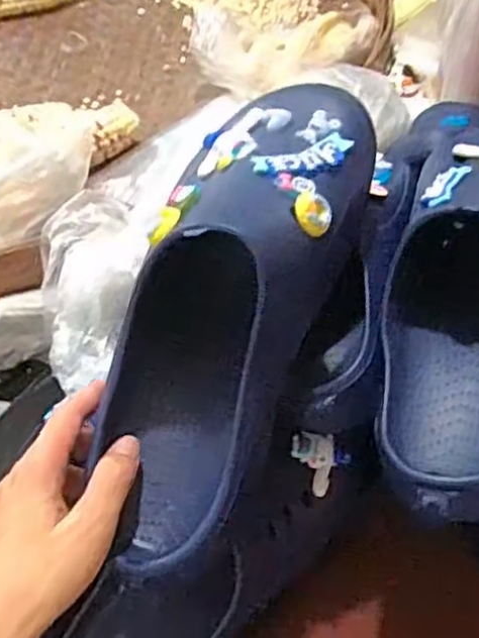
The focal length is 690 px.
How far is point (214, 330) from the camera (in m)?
0.332
